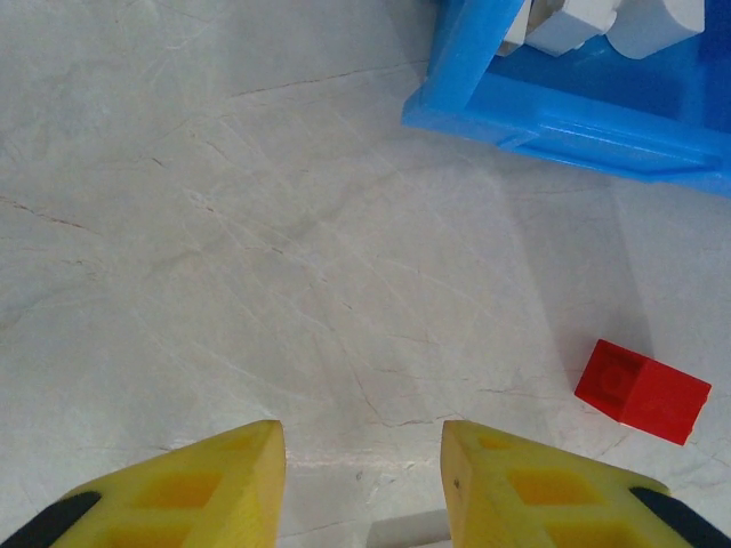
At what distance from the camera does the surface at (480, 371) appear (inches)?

8.5 in.

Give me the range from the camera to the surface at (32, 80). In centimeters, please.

17.0 cm.

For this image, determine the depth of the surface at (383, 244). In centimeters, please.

20.0 cm.

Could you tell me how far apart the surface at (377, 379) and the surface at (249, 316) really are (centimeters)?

6.5 cm.

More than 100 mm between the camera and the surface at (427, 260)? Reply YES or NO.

YES.

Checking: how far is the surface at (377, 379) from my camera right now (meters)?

0.208 m.

